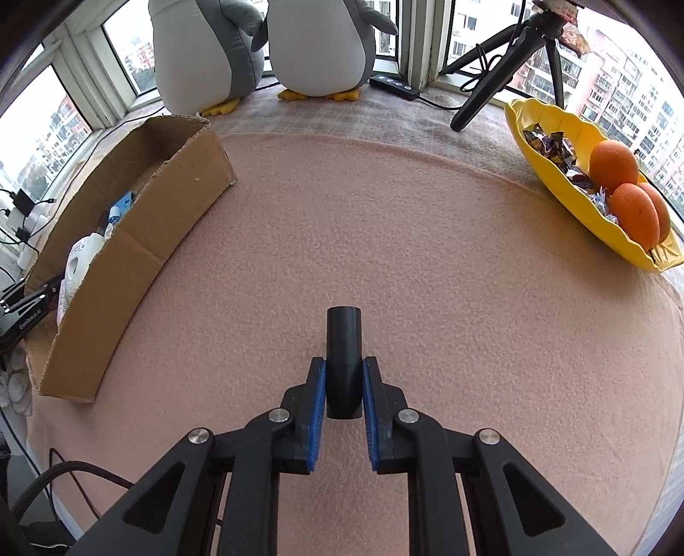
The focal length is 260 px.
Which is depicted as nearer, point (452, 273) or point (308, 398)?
point (308, 398)

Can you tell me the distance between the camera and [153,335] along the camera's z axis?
16.2 cm

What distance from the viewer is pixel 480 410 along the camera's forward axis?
0.13 m

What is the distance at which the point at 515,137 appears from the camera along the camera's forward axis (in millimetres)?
162

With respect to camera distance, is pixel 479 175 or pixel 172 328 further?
pixel 479 175

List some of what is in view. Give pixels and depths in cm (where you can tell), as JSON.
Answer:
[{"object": "black tube", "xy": [343, 355], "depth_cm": 11.9}, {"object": "pinkish felt mat", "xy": [427, 265], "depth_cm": 16.7}, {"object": "yellow dish", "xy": [568, 170]}, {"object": "penguins", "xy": [313, 46]}]

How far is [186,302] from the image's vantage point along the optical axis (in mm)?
170

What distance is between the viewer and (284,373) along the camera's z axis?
0.15 m

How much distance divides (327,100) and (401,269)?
0.24 meters

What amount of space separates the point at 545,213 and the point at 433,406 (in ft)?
0.64

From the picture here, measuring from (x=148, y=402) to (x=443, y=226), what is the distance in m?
0.25

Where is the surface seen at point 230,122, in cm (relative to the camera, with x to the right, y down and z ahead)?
(-14.3, -22.0, 25.8)

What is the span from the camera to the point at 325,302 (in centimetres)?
16.3

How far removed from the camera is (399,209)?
0.18 m

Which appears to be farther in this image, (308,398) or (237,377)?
(237,377)

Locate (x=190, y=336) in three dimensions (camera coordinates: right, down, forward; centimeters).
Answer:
(-10.6, 2.7, 16.0)

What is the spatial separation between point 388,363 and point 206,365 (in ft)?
0.38

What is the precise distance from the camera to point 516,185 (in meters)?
0.19
